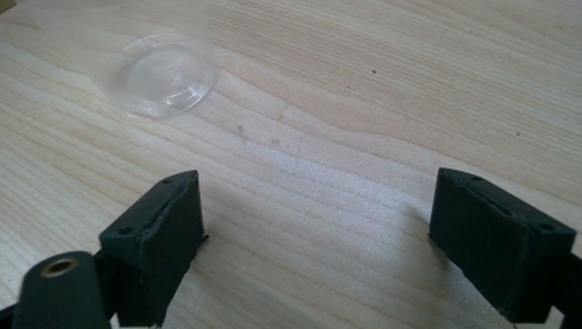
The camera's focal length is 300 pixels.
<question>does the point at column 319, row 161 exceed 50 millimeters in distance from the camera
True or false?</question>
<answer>True.</answer>
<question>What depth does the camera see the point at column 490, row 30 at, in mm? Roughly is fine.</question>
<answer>153</answer>
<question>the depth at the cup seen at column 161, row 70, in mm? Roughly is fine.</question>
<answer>134</answer>
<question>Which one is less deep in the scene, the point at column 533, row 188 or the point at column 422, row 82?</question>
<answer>point at column 533, row 188</answer>
